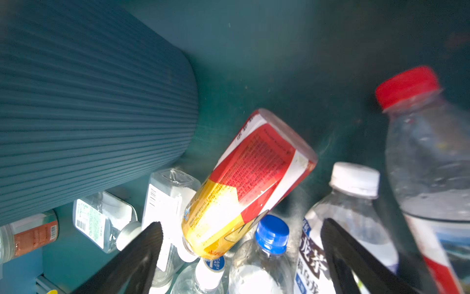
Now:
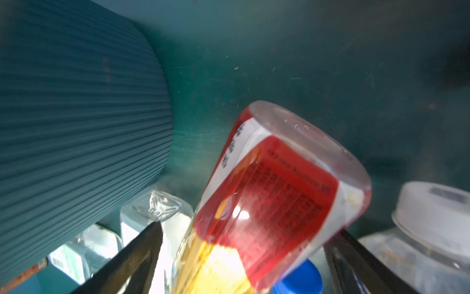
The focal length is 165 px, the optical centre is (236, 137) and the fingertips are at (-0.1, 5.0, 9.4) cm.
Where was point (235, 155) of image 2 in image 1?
[246, 132]
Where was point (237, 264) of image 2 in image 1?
[235, 197]
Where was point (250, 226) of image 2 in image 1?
[247, 172]
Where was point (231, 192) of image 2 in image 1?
[239, 153]
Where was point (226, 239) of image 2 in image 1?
[230, 181]
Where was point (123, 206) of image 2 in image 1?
[153, 173]
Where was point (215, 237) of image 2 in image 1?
[224, 180]
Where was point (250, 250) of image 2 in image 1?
[244, 188]
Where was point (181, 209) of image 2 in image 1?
[191, 183]
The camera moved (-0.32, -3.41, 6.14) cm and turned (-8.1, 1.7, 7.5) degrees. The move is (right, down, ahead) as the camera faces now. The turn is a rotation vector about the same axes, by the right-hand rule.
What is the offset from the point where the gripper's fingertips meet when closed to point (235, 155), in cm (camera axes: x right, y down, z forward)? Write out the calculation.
In image 1: (246, 132)
Lens distortion: small
With the camera's turn undone = (246, 132) rotated by (8.1, -1.7, -7.5) degrees = (239, 108)
Shift in y = 108 - 155 = -47 px
Pixels from centre = 108 - 137 = -29 px
Depth = (focal length × move down - pixels from centre × move ahead) / shift = (165 × (-3.41) - (-29) × 6.14) / (-47) = (-562.65 - (-178.06)) / (-47) = -384.59 / (-47) = 8.2 cm
Right of the camera = (x - centre x) × depth / focal length = (235 - 236) × 8.2 / 165 = 0.0 cm
Down from the camera = (y - centre y) × depth / focal length = (155 - 137) × 8.2 / 165 = 0.9 cm
Offset = (right, down, depth) - fingertips = (0.0, 0.9, 8.2) - (-0.1, 5.0, 9.4) = (0.1, -4.1, -1.2) cm
Between the fingers? no
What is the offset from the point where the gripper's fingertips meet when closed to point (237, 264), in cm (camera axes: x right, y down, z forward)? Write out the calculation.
In image 1: (235, 197)
Lens distortion: small
With the camera's turn undone = (235, 197) rotated by (8.1, -1.7, -7.5) degrees = (236, 172)
Shift in y = 172 - 264 = -92 px
Pixels from centre = 172 - 137 = 35 px
Depth = (focal length × move down - pixels from centre × move ahead) / shift = (165 × (-3.41) - 35 × 6.14) / (-92) = (-562.65 - 214.9) / (-92) = -777.55 / (-92) = 8.5 cm
Right of the camera ≈ 0.1 cm
Down from the camera ≈ 6.1 cm
Offset = (right, down, depth) - fingertips = (0.1, 6.1, 8.5) - (-0.1, 5.0, 9.4) = (0.2, 1.1, -0.9) cm
Between the fingers? yes
